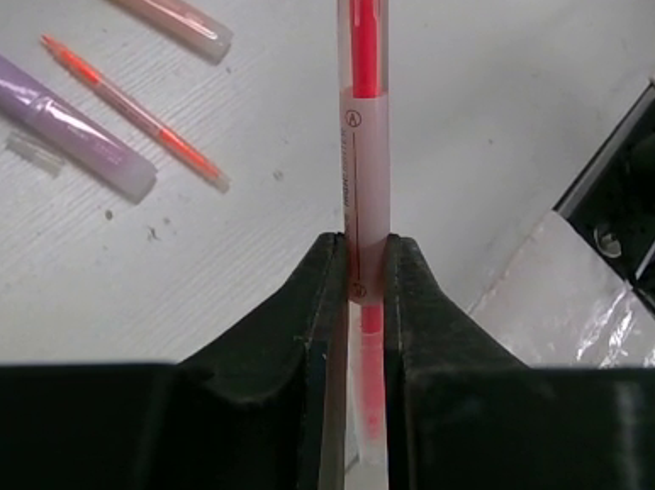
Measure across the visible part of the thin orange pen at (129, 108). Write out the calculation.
Actual size ≈ 14.6 cm
Edges: (42, 40), (227, 185)
Size in pixels = √((227 - 42)² + (185 - 40)²) = 235 px
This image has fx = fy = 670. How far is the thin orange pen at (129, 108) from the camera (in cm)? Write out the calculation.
Depth = focal length · actual size / size in pixels = 670 · 14.6 / 235 = 41.6 cm
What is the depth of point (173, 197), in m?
0.41
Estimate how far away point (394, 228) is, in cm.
46.8
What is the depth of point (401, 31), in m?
0.54
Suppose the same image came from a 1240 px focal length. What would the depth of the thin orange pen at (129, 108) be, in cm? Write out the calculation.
Depth = focal length · actual size / size in pixels = 1240 · 14.6 / 235 = 77.0 cm
